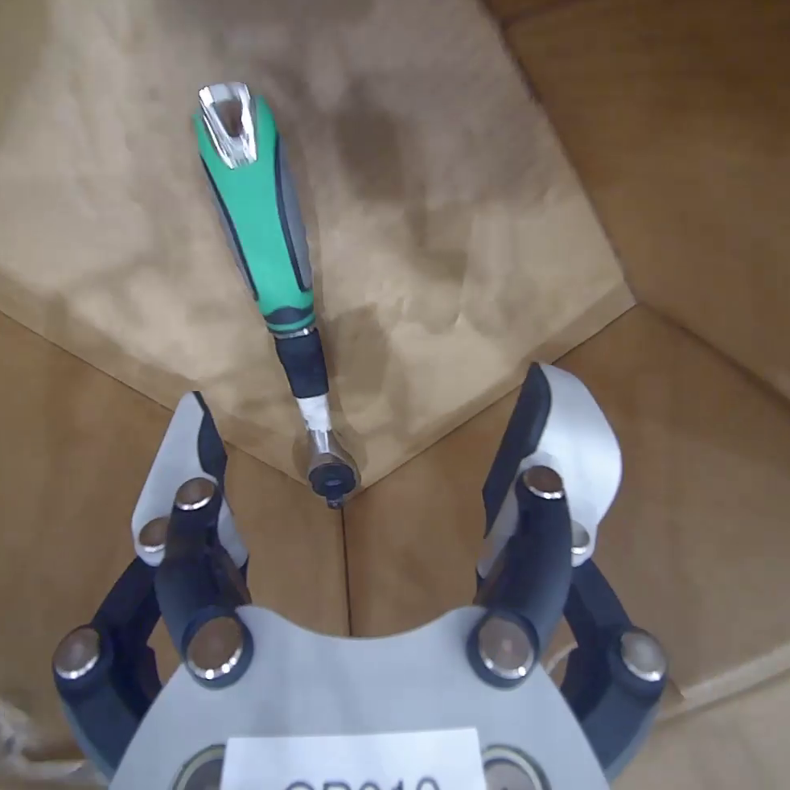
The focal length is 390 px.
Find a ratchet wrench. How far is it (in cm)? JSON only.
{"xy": [261, 231], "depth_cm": 13.6}
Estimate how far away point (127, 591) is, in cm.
7.9
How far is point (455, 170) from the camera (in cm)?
15.3
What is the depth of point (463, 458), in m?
0.217
